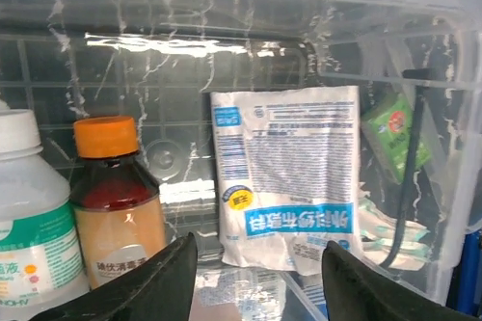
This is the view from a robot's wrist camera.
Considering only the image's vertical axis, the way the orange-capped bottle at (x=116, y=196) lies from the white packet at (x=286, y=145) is down.
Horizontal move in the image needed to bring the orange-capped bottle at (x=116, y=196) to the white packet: right.
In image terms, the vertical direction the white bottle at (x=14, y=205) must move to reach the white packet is up.
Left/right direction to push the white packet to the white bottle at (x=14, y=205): left.
